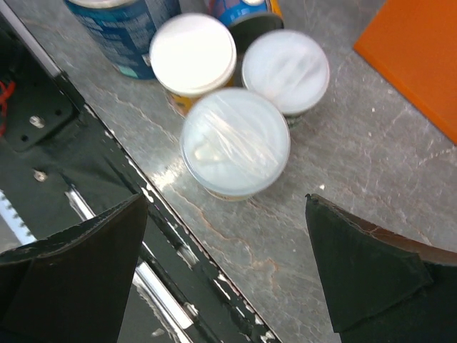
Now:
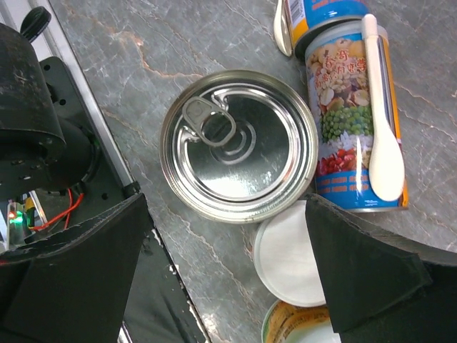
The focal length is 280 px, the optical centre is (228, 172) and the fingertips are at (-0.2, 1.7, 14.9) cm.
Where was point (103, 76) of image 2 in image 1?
out of view
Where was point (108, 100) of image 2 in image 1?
[25, 9]
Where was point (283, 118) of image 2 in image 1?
out of view
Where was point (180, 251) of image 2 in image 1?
[113, 119]
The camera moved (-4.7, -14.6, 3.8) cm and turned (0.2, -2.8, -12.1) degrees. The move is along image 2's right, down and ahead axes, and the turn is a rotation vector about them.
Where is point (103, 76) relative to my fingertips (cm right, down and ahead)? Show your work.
Match in image 1: out of view, so can't triangulate
Depth by eye ≈ 27.5 cm
Right of the camera = (x - centre x) × depth / focal length = (103 - 228) × 27.5 / 280 = -12.3 cm
Down from the camera = (y - centre y) × depth / focal length = (76 - 172) × 27.5 / 280 = -9.4 cm
Offset = (right, down, depth) - fingertips = (-12.3, -9.4, 27.5) - (-0.2, 1.7, 14.9) = (-12.1, -11.1, 12.6) cm
Between the fingers? no
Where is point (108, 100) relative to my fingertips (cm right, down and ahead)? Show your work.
Match in image 1: (25, 9)
Lens distortion: small
With the camera's turn undone = (25, 9) rotated by (-0.2, 2.8, 12.1) degrees = (82, -21)
Shift in y = -21 - 100 = -121 px
Pixels from centre = -21 - 172 = -193 px
Depth = (focal length × move down - pixels from centre × move ahead) / shift = (280 × (-14.6) - (-193) × 3.8) / (-121) = (-4088 - (-733.4)) / (-121) = -3354.6 / (-121) = 27.7 cm
Right of the camera = (x - centre x) × depth / focal length = (108 - 228) × 27.7 / 280 = -11.9 cm
Down from the camera = (y - centre y) × depth / focal length = (100 - 172) × 27.7 / 280 = -7.1 cm
Offset = (right, down, depth) - fingertips = (-11.9, -7.1, 27.7) - (-0.2, 1.7, 14.9) = (-11.7, -8.8, 12.8) cm
Between the fingers? no
